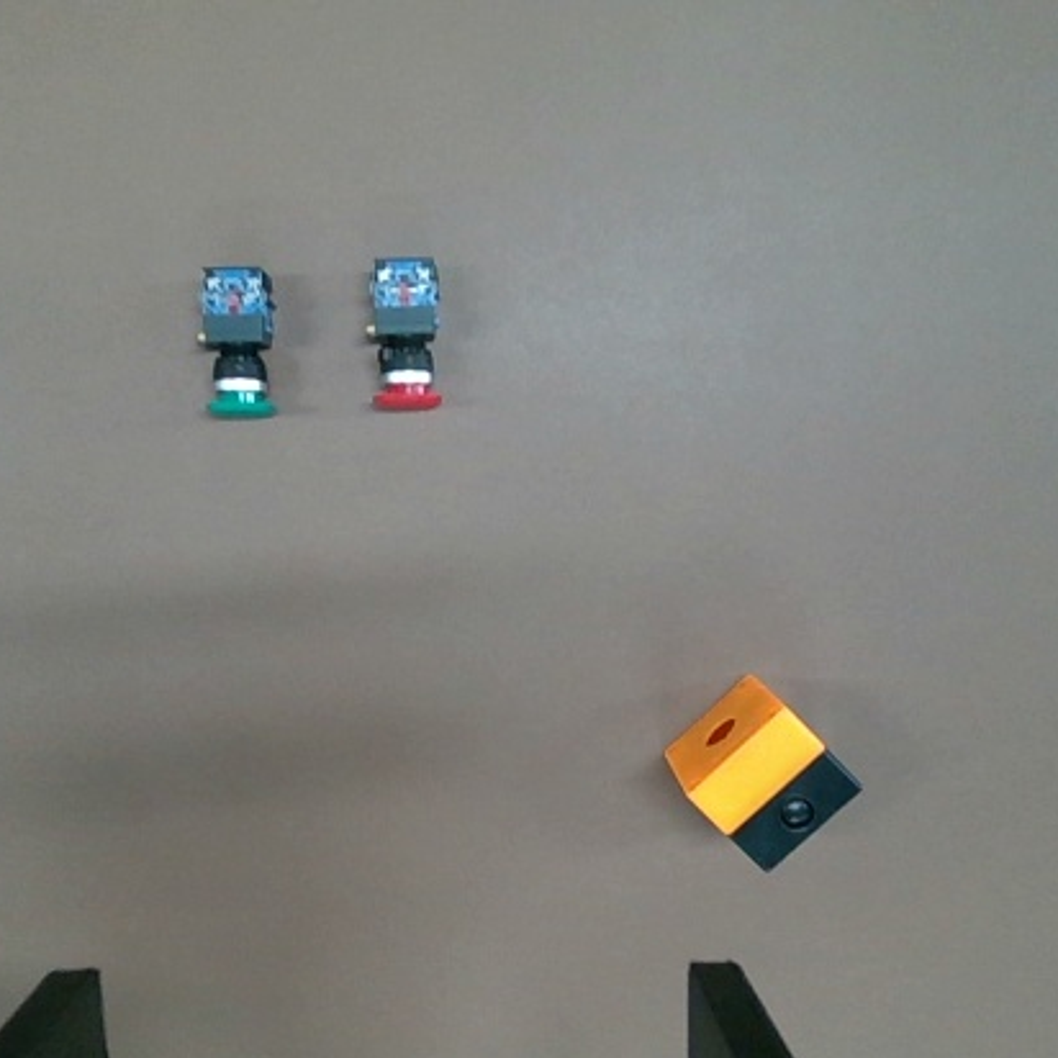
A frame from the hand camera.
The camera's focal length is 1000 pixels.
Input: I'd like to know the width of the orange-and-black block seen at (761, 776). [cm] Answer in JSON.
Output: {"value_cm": 9}
